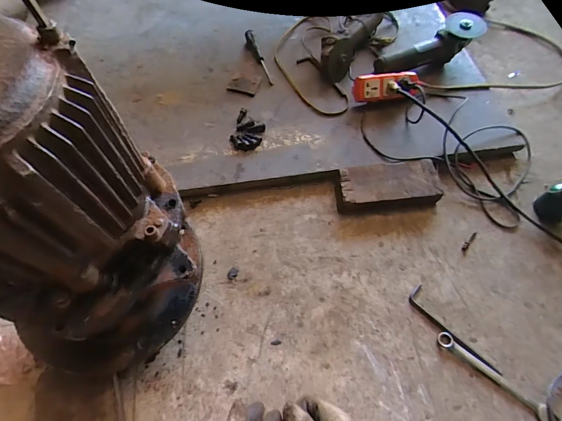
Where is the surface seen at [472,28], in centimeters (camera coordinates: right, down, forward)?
(49.3, -47.0, 87.8)

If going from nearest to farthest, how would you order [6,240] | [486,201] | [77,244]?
[6,240] → [77,244] → [486,201]

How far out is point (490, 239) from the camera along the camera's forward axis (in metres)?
0.738

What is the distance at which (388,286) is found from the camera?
673mm

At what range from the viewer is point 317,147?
794 millimetres

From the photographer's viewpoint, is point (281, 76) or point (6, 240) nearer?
point (6, 240)

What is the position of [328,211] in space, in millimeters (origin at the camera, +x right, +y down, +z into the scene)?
(104, 2, 749)

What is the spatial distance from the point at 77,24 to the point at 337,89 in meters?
0.833

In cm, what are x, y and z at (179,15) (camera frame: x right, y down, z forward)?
(-30.5, -58.6, 102.7)

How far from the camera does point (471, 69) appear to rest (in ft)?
3.053

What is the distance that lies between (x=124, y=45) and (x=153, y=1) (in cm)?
18.2

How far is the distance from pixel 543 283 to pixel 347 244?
1.263ft

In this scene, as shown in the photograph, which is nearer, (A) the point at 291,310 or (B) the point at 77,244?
(B) the point at 77,244

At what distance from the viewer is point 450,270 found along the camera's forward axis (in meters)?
0.692

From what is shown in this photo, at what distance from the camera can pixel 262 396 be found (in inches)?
22.77

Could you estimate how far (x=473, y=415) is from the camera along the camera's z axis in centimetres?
55.9

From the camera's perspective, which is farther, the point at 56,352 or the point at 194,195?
the point at 194,195

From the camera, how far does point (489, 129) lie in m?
0.793

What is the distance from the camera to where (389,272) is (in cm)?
68.8

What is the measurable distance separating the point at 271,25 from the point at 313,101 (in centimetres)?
31.3

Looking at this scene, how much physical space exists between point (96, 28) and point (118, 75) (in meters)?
0.236

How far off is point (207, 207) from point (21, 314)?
1.285 ft

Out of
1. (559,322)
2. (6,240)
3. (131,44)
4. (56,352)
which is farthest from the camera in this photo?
(131,44)
